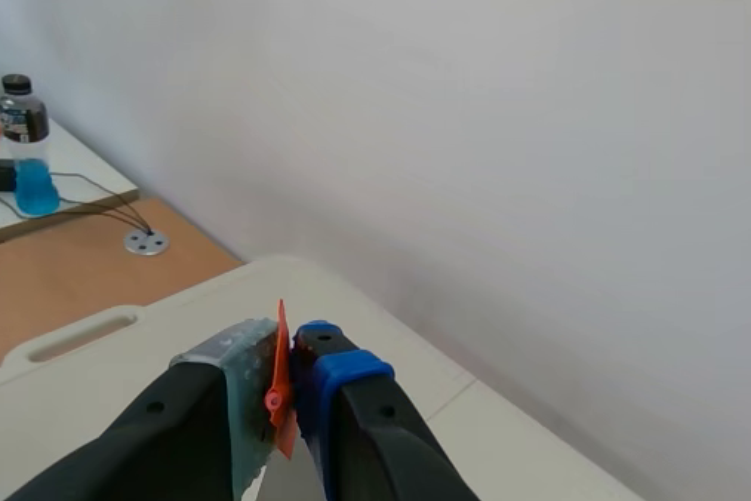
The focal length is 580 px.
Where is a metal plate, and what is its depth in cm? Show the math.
Position in the image: (144, 243)
Endpoints: (125, 243), (168, 243)
Size in the image = 168 − 125 = 43 px
Real size ≈ 7.1 cm
Depth = focal length × real size ÷ size in the image = 580 × 7.1 ÷ 43 = 95.8 cm
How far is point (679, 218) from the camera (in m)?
0.533
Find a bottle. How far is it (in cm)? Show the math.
Position in the image: (21, 110)
Endpoints: (15, 74), (43, 214)
Size in the image = √((43 − 15)² + (214 − 74)²) = 143 px
Real size ≈ 22.2 cm
Depth = focal length × real size ÷ size in the image = 580 × 22.2 ÷ 143 = 90.0 cm
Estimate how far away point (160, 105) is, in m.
0.979
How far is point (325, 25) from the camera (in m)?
0.697
